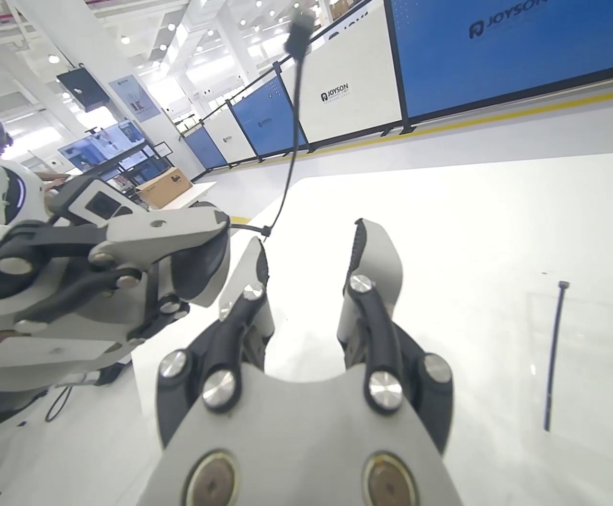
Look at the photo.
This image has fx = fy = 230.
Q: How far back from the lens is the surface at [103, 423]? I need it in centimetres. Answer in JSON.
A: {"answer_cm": 122.9}
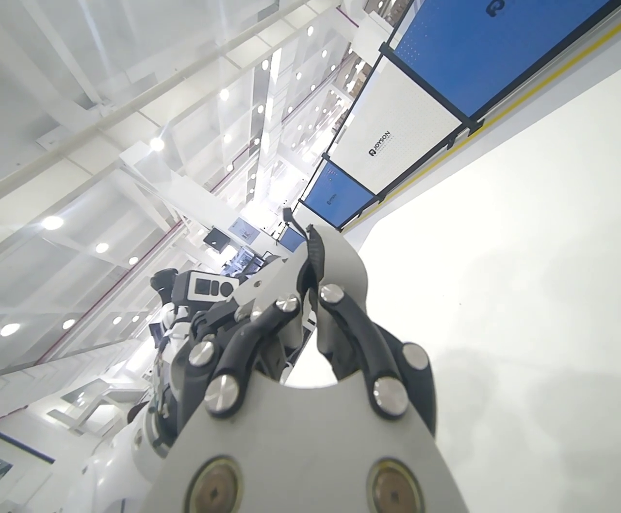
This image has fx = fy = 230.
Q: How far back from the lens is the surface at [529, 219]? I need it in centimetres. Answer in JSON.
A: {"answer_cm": 23.7}
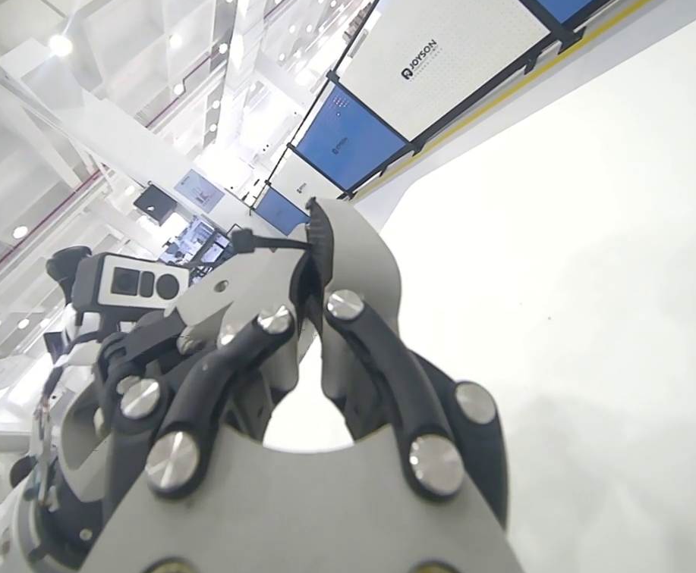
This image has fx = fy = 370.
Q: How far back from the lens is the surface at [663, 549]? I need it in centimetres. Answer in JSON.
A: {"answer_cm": 16.0}
